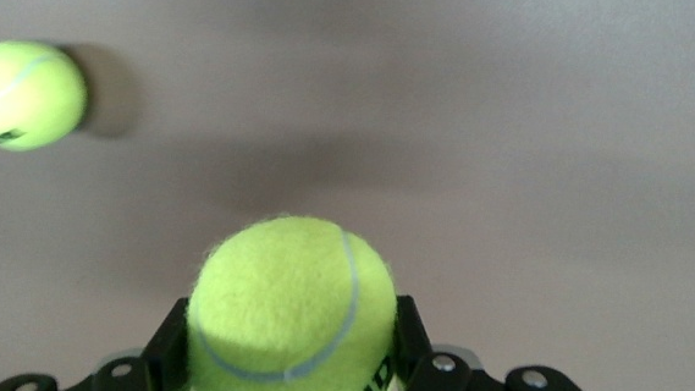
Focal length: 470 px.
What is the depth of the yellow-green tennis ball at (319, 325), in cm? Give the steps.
Real span ≈ 5.7 cm
Edge pixels: (188, 325), (393, 325)
Span in the image = 393 - 188 = 205 px
Depth = focal length · real span / span in the image = 470 · 5.7 / 205 = 13.1 cm
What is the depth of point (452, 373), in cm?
10.9
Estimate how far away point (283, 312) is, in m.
0.120
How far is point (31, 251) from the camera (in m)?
0.387
